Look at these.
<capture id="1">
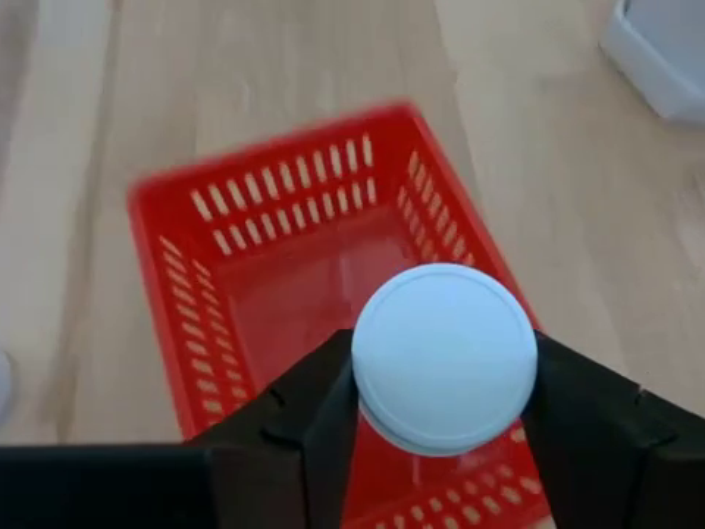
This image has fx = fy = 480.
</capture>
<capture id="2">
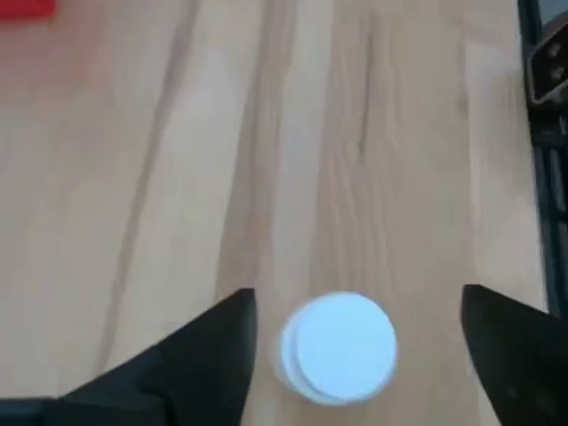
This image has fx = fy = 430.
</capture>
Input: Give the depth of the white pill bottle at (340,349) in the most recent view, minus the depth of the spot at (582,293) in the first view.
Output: -2.4 in
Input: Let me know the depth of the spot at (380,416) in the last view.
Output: 8.4 in
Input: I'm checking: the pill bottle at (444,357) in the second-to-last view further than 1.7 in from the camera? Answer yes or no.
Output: yes
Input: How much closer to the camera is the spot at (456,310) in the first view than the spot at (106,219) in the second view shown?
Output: 5.3 in
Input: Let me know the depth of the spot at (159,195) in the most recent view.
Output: 9.2 in
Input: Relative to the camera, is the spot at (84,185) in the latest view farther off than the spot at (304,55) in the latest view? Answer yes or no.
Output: no
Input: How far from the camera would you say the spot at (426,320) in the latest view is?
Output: 9.2 in
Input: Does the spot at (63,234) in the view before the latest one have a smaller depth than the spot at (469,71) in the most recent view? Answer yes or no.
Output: yes
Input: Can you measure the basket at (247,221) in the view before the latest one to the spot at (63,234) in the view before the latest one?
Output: 3.7 in
